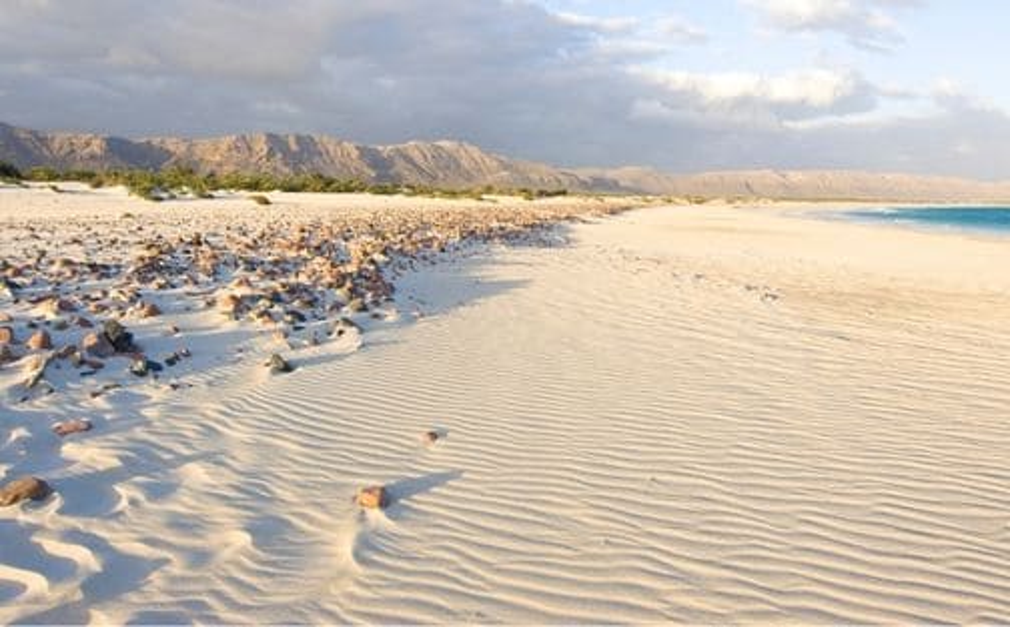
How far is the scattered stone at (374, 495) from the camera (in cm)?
395.3
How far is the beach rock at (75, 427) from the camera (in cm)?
472.3
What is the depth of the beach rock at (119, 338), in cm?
623.0
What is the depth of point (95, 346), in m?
6.10
